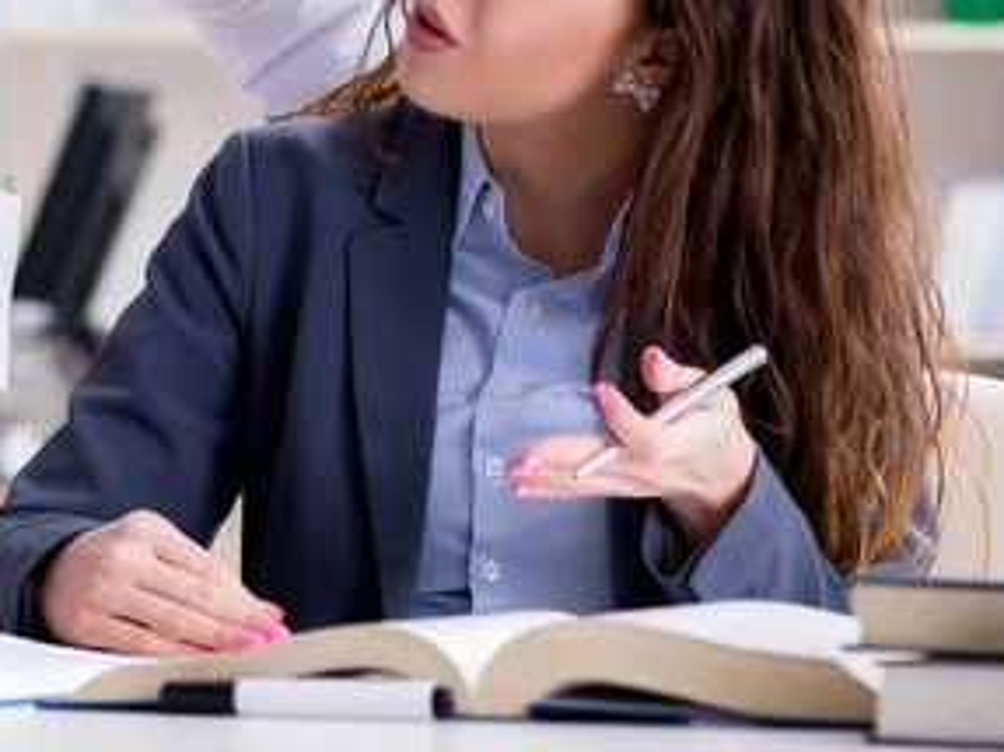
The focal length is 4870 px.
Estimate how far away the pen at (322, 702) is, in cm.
246.7
